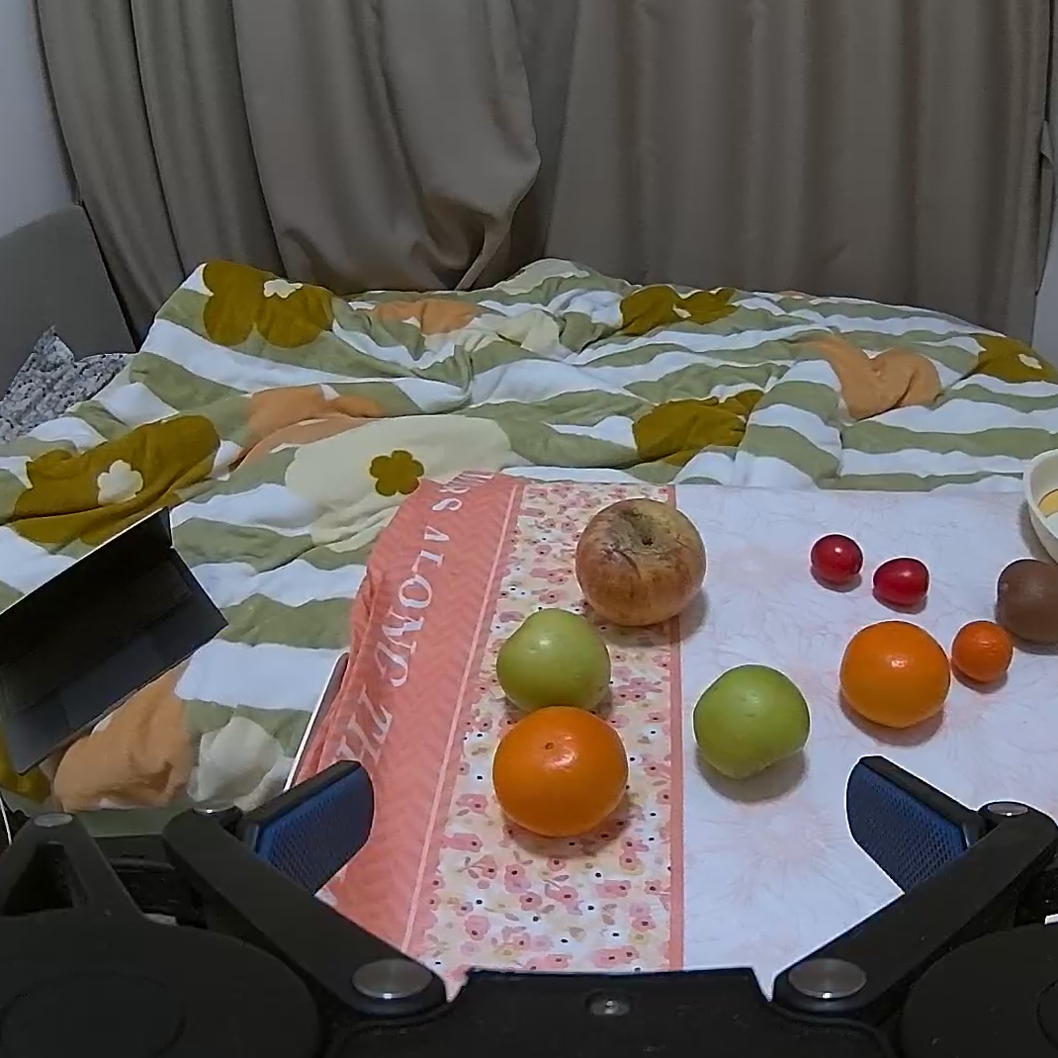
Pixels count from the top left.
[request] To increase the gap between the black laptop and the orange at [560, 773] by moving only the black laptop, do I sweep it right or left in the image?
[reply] Left.
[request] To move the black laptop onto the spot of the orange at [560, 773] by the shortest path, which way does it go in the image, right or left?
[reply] Right.
